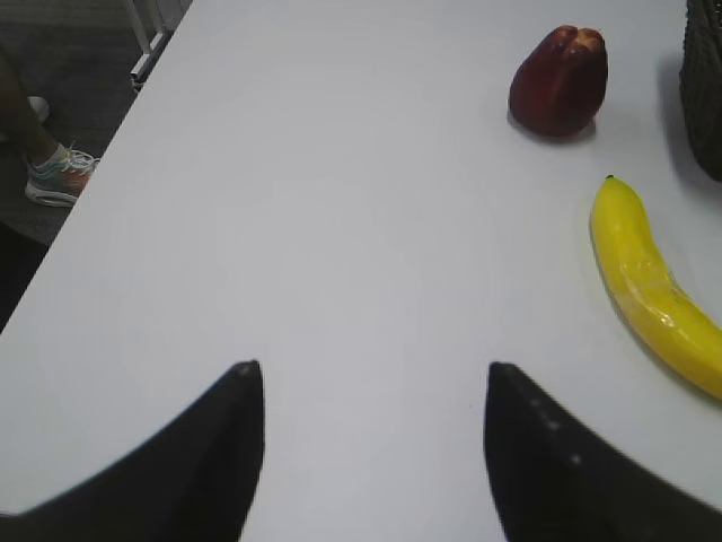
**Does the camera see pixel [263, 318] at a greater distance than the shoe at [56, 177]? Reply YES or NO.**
NO

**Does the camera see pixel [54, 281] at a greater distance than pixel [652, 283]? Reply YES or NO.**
YES

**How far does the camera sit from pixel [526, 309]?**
36.5 centimeters

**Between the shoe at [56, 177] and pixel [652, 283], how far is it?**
163.3 centimeters

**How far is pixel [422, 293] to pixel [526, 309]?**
6.8 centimeters

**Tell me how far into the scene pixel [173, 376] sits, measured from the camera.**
34.5 centimeters

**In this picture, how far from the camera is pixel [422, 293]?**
37.6 centimeters

